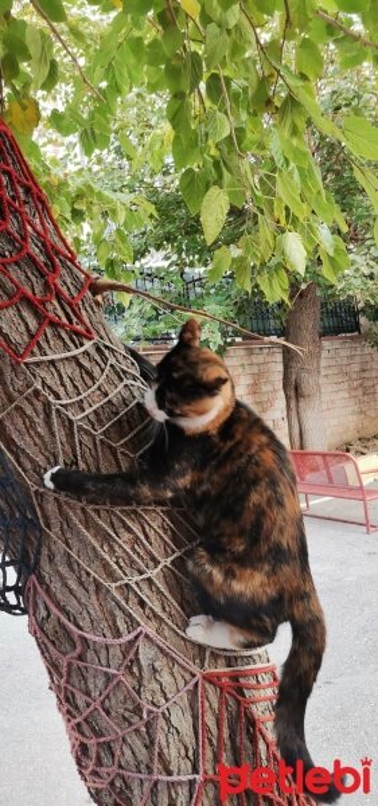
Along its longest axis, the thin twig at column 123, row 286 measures 0.27 m.
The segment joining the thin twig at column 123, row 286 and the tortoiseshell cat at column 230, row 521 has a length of 0.32 m.
